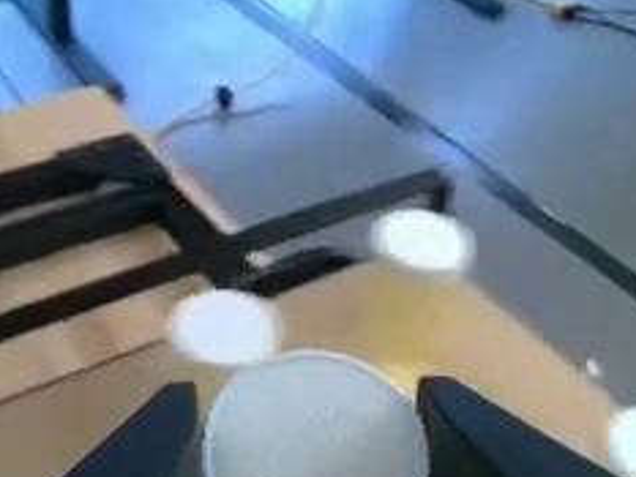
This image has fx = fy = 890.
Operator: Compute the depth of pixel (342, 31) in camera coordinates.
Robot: Pixel (342, 31) has a depth from the camera of 2.82 meters.
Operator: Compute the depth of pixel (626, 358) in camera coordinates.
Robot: Pixel (626, 358) has a depth from the camera of 1.80 meters.
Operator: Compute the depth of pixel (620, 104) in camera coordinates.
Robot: Pixel (620, 104) has a depth from the camera of 2.61 meters.
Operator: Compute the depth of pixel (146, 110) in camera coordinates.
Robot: Pixel (146, 110) has a depth from the camera of 2.33 meters.
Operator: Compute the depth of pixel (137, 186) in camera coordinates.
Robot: Pixel (137, 186) has a depth from the camera of 0.57 meters.
